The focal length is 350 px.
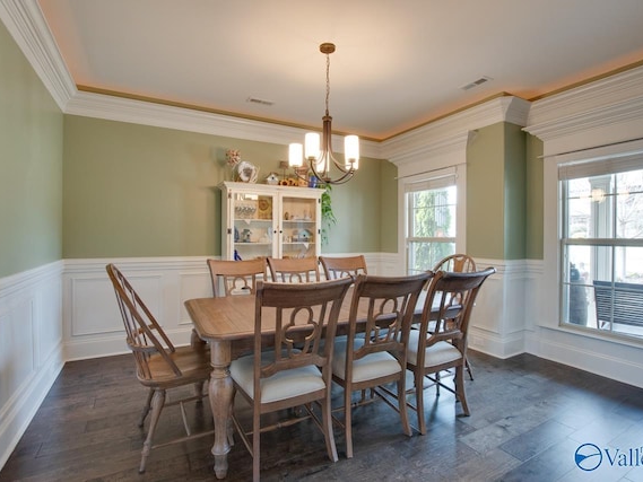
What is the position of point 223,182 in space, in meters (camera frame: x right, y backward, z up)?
(-1.10, -3.90, 0.66)

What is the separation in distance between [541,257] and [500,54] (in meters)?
2.06

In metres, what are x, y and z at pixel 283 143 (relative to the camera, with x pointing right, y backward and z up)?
(-0.49, -4.44, 1.24)

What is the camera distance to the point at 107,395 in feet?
8.80

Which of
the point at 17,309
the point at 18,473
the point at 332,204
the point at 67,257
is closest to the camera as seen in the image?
the point at 18,473

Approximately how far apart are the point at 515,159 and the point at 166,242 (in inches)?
151

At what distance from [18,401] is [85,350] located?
1.39 m

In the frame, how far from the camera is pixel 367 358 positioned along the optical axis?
211 centimetres

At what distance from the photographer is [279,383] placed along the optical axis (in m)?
1.78

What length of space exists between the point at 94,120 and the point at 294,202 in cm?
224

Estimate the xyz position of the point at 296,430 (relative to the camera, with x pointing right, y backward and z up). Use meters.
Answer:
(-0.16, -2.21, -1.20)

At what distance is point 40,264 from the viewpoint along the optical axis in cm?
264

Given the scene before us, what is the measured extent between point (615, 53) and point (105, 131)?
4619 millimetres

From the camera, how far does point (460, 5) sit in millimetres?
2188

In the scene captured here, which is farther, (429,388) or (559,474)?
(429,388)

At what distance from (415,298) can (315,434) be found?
41.6 inches

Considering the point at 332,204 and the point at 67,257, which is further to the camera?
the point at 332,204

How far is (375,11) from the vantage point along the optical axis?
2254 millimetres

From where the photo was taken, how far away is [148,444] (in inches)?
71.4

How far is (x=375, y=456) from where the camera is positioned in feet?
6.40

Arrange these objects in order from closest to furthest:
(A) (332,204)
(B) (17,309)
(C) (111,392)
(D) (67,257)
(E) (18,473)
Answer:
(E) (18,473) < (B) (17,309) < (C) (111,392) < (D) (67,257) < (A) (332,204)

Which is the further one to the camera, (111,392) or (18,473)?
(111,392)

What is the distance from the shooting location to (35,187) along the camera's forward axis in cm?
253
